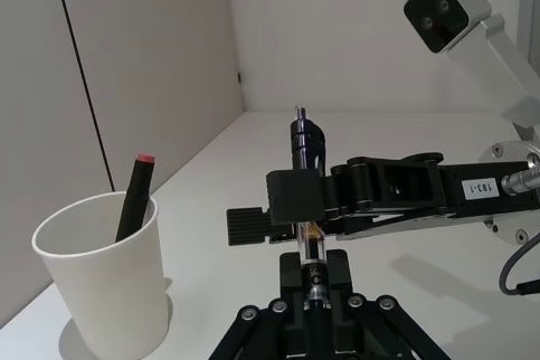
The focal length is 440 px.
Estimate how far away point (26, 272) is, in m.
0.402
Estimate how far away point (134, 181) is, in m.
0.341
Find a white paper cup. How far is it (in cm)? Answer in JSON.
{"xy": [110, 283], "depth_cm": 29.8}
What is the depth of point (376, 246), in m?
0.452
